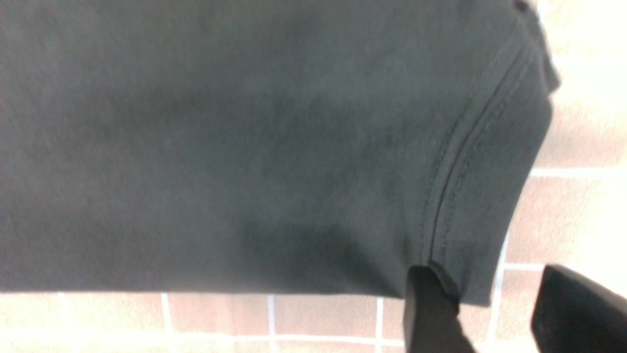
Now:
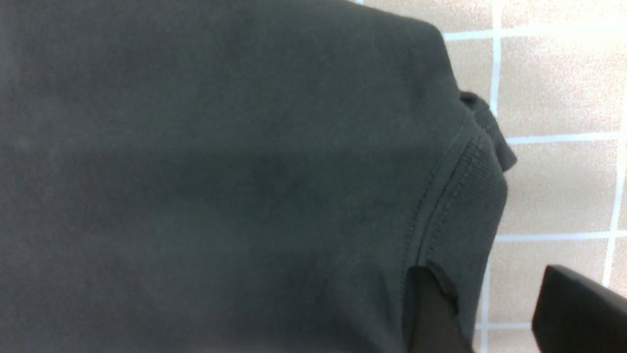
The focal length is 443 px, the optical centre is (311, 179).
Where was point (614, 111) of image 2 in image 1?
out of view
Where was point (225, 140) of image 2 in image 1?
[234, 46]
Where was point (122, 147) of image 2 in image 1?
[120, 49]
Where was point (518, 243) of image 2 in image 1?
[543, 178]
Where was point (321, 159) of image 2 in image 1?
[341, 73]
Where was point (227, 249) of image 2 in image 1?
[233, 169]
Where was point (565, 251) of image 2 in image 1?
[592, 189]
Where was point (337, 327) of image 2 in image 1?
[346, 256]
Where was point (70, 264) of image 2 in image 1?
[63, 177]
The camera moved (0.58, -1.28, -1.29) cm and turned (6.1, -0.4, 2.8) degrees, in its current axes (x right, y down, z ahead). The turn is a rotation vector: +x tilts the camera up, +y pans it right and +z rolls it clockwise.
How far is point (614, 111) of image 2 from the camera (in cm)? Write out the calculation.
In image 1: out of view, so can't triangulate
Depth ≈ 17.0 cm
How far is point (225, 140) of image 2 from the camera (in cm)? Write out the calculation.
In image 1: (234, 46)
Lens distortion: small
Corrected for the turn = (234, 46) rotated by (-6.1, 0.4, -2.8) degrees = (234, 100)
Disparity in y = 100 − 140 = -40 px
Pixels from centre = 100 − 179 = -79 px
Depth = (focal length × move down − pixels from centre × move ahead) / disparity = (443 × (-1.28) − (-79) × (-1.29)) / (-40) = (-567.04 − 101.91) / (-40) = -668.95 / (-40) = 16.7 cm
